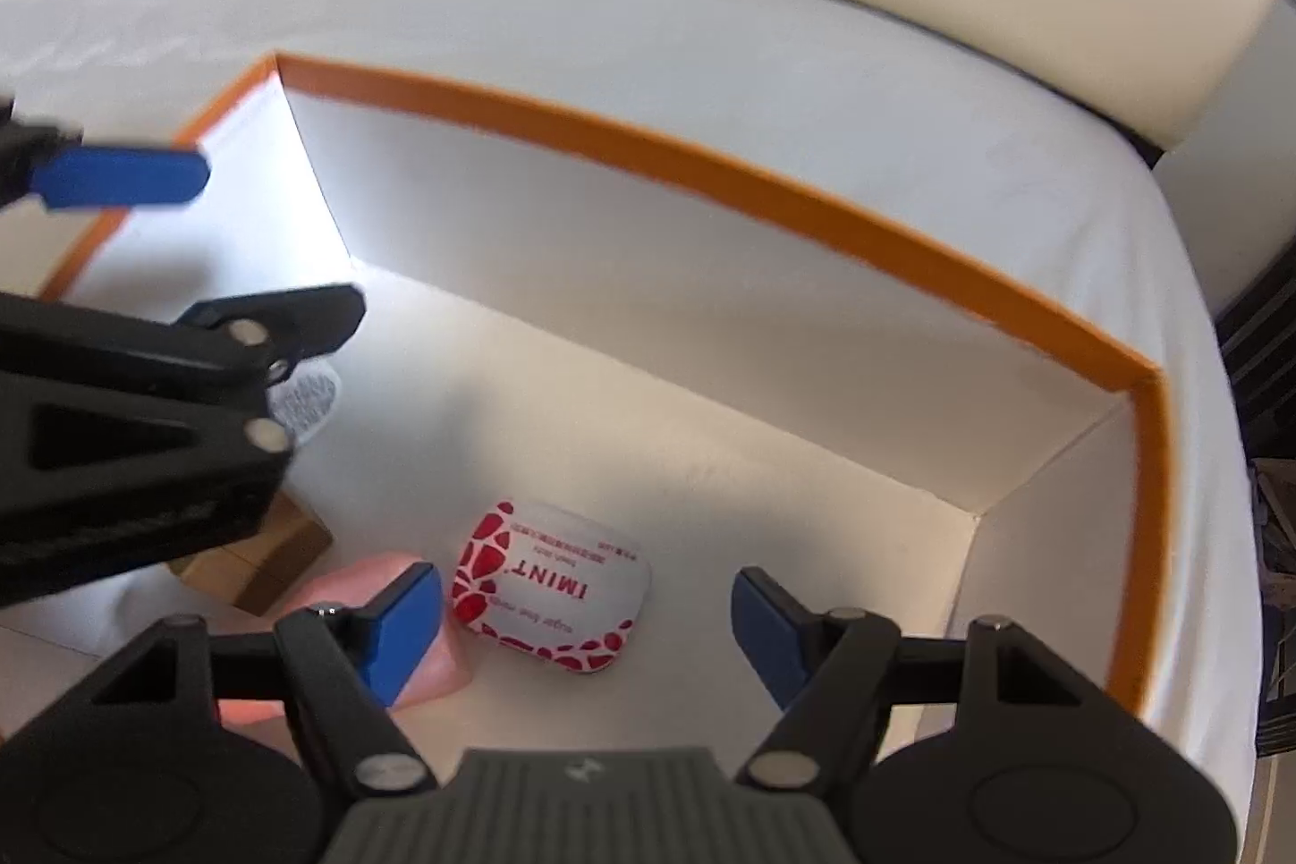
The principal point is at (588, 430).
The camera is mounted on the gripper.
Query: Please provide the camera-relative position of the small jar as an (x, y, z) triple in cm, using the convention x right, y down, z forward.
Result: -11.6, -0.7, 25.4
